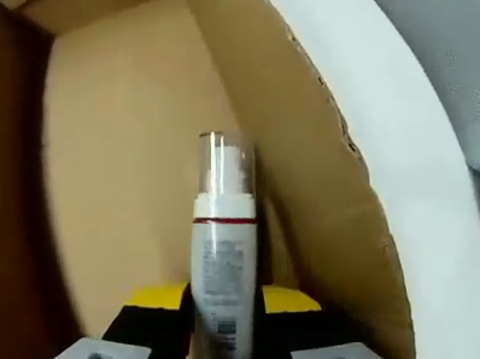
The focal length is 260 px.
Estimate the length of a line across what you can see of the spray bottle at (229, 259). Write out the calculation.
Real size ≈ 2.7 cm
Opposite edges: (192, 259), (256, 259)
Apparent size = 256 − 192 = 64 px
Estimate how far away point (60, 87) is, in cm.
15.7
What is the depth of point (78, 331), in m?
0.112
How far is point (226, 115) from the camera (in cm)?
15.2
